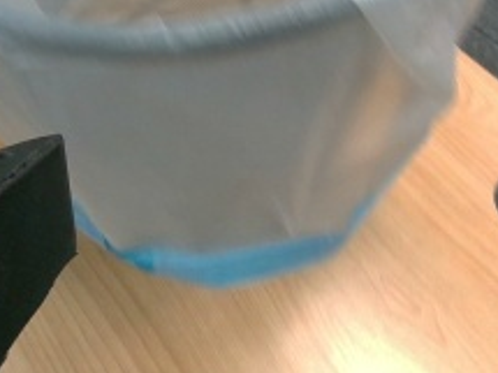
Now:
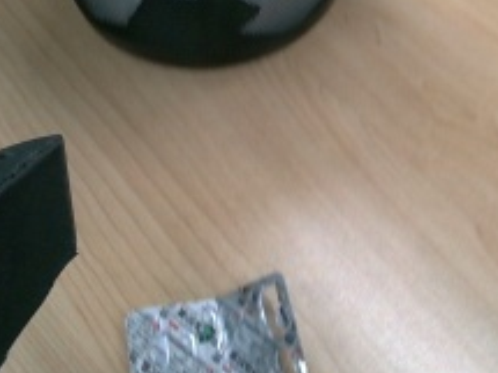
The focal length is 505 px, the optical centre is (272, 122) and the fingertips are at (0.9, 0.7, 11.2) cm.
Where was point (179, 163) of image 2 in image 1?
[178, 347]
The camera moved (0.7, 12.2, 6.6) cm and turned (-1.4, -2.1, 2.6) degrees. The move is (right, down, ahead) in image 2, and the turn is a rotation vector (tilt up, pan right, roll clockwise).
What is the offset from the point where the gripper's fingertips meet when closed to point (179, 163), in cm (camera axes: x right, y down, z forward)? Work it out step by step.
Match in image 1: (178, 347)
Lens distortion: small
Without the rotation = (178, 347) rotated by (1.4, 2.1, -2.6) degrees = (208, 335)
Parallax in y = 335 - 163 = 172 px
Pixels from centre = 335 - 122 = 213 px
Depth = (focal length * move down - pixels from centre * move ahead) / parallax = (505 * 12.2 - 213 * 6.6) / 172 = (6161 - 1405.8) / 172 = 4755.2 / 172 = 27.6 cm
Right of the camera = (x - centre x) * depth / focal length = (179 - 272) * 27.6 / 505 = -5.1 cm
Down from the camera = (y - centre y) * depth / focal length = (163 - 122) * 27.6 / 505 = 2.2 cm
Offset = (right, down, depth) - fingertips = (-5.1, 2.2, 27.6) - (0.9, 0.7, 11.2) = (-6.0, 1.5, 16.4) cm
Between the fingers? no
